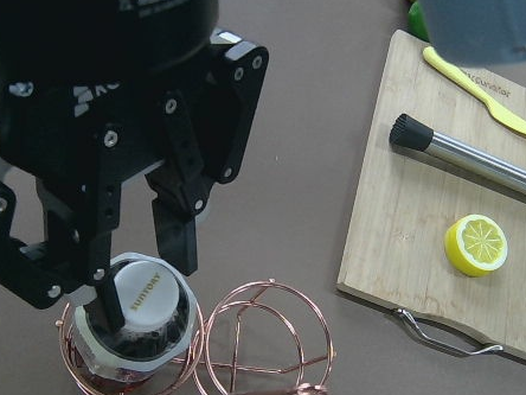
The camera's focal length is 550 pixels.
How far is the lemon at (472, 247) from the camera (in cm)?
57.7
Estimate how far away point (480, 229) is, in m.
0.55
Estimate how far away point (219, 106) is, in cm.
23.8
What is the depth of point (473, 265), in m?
0.53
